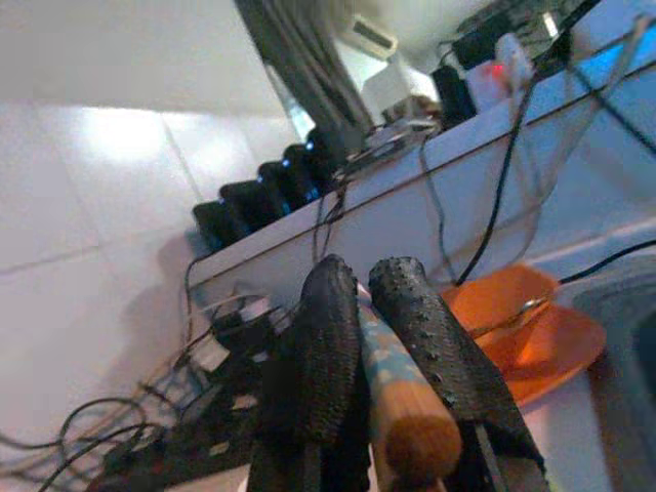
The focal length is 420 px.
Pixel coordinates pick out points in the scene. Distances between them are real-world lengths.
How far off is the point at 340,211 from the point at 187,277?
13.53 inches

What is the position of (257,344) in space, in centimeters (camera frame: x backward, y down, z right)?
(-63.7, 15.4, -11.1)

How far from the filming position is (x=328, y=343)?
0.064 m

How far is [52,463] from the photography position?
544 mm

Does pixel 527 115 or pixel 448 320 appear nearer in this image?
pixel 448 320

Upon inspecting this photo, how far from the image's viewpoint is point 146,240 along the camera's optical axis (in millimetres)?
789

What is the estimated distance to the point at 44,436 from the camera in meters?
0.553

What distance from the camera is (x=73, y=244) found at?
0.678 meters

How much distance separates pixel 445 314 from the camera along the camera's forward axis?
0.230 ft

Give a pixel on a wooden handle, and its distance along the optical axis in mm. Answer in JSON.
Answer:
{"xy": [410, 432], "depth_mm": 53}

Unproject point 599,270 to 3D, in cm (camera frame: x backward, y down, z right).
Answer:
(-48.7, 2.9, 32.2)

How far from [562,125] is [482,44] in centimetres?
15.5

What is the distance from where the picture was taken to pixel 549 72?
1.498 ft

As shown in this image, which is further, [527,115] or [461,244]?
[461,244]

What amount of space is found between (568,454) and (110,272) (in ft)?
2.309

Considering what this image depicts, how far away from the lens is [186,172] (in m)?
0.931

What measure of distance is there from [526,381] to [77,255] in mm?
677

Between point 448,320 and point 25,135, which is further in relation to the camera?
point 25,135
